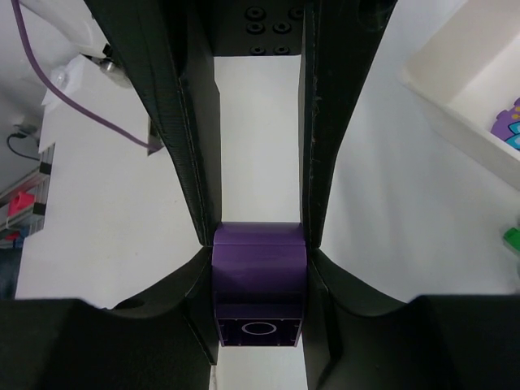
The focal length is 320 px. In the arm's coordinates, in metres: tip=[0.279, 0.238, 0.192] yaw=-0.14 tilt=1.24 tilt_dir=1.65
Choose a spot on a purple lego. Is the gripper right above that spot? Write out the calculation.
Purple lego: pixel (258, 263)
Going straight down, the gripper lands at: (259, 245)
Gap right in the picture ≈ 0.020 m
Gap up in the picture ≈ -0.013 m
Picture right, in the arm's axes = (cos(yaw), sin(yaw)) = (cos(-0.14), sin(-0.14)) = (0.990, -0.140)
Picture up, in the arm's axes = (-sin(yaw), cos(yaw)) = (0.140, 0.990)
Move = gap right × picture right + gap up × picture up = 0.020 × (0.990, -0.140) + (-0.013) × (0.140, 0.990) = (0.018, -0.016) m
Goal = tip + move = (0.279, 0.238) + (0.018, -0.016) = (0.297, 0.222) m
Length of the move = √(0.018² + (-0.016)²) = 0.024 m
Lined up (within 0.02 m)? 0.024 ≥ 0.02, so no
